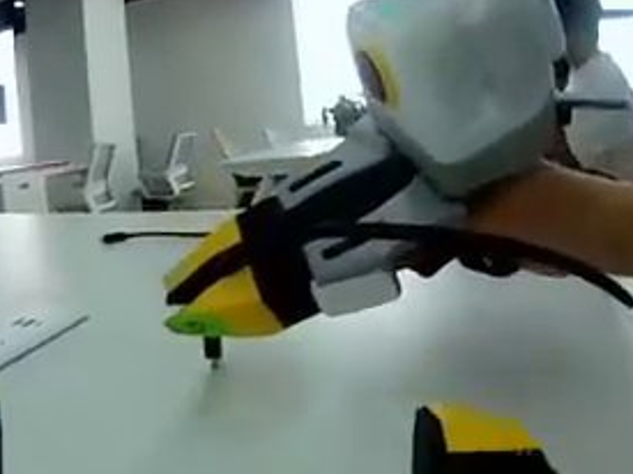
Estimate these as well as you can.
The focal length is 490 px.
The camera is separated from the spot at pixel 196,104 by 490.7 centimeters.
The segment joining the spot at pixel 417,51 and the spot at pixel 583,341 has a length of 19.4 centimeters.
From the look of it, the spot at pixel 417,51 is 15.6 centimeters from the camera.
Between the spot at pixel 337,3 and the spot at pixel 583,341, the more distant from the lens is the spot at pixel 337,3.
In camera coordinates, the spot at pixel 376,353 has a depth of 26.8 centimeters.
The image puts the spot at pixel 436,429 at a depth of 10.9 centimeters.
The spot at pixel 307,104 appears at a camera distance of 461.9 centimeters.
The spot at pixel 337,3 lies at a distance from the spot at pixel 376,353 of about 461.1 centimeters.
